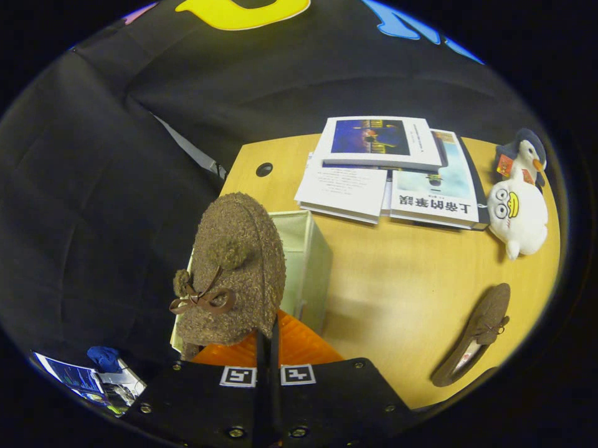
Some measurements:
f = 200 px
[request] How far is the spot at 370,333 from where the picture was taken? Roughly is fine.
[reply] approximately 303 mm
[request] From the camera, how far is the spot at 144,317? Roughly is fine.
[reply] approximately 648 mm
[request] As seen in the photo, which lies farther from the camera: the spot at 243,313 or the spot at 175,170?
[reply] the spot at 175,170
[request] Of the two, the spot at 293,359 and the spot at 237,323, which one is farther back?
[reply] the spot at 237,323
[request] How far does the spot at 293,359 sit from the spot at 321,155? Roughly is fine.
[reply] approximately 403 mm
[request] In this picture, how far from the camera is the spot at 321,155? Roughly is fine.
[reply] approximately 400 mm
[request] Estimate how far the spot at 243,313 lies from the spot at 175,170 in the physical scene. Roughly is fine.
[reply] approximately 910 mm
